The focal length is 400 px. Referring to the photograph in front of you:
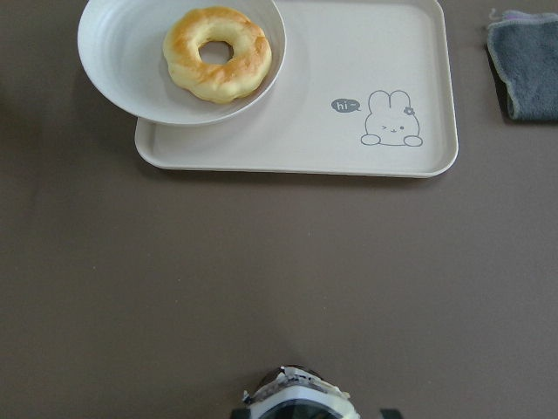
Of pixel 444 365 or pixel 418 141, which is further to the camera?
pixel 418 141

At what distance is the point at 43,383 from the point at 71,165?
195 mm

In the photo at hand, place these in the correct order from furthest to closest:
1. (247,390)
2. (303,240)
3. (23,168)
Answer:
(23,168) > (303,240) > (247,390)

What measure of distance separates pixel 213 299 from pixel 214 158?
0.13 m

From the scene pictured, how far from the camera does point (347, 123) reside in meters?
0.40

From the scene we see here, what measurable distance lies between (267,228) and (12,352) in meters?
0.24

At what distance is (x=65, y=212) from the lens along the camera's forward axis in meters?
0.38

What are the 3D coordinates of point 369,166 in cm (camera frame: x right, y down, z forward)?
(8.5, -4.0, 38.5)

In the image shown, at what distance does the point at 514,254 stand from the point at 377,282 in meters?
0.13

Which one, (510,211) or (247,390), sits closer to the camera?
(247,390)

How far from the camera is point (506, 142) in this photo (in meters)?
0.39

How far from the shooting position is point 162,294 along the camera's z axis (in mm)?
351

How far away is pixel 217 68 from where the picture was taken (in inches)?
15.09

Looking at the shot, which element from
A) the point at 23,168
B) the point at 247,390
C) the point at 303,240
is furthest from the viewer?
the point at 23,168

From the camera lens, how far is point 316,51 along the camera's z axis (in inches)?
16.81

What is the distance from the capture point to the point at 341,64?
0.42 meters

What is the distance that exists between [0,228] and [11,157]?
72 millimetres

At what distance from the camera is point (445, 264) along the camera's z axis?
358 mm

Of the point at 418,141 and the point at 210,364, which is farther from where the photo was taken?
the point at 418,141

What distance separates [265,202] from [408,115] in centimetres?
16.8

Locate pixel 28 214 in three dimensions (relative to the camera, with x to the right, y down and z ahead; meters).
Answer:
(-0.234, 0.006, 0.374)

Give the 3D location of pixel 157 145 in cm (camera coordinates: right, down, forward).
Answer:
(-12.0, -6.1, 39.3)

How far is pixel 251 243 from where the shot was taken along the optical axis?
14.35 inches
